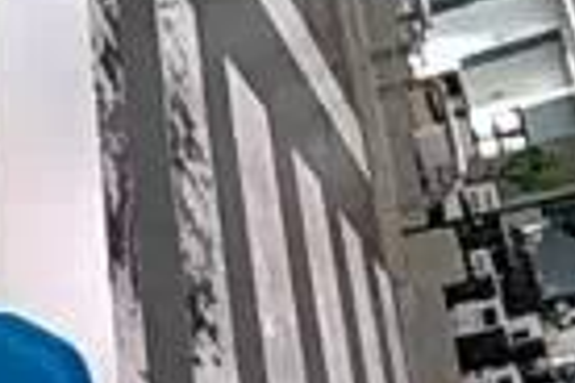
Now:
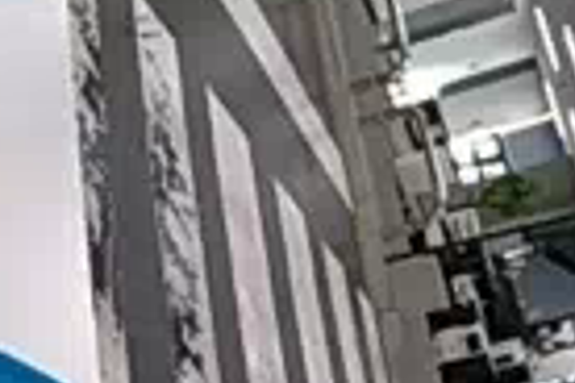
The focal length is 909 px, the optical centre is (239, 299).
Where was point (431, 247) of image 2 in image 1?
[448, 220]
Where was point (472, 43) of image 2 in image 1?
[496, 14]
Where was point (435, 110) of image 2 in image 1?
[456, 81]
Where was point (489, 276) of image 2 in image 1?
[507, 250]
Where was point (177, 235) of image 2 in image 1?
[193, 204]
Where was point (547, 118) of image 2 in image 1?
[570, 91]
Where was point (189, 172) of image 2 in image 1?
[207, 142]
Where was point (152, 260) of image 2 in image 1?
[169, 229]
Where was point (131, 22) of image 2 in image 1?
out of view
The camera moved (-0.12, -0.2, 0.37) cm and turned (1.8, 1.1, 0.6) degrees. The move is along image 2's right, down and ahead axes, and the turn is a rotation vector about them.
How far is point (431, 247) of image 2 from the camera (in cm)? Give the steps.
Same point in image 1: (448, 220)
Lens distortion: small
Without the rotation = (448, 220) rotated by (-1.8, -1.1, -0.6) degrees = (429, 247)
Shift in x = 429 - 431 = -2 px, too small to triangulate
Depth by eye ≈ 734.0 cm
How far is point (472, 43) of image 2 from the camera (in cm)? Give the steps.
Same point in image 1: (496, 14)
Lens distortion: small
Without the rotation = (496, 14) rotated by (-1.8, -1.1, -0.6) degrees = (472, 44)
Shift in y = 44 - 43 = 1 px, too small to triangulate
Depth by eye ≈ 727.5 cm
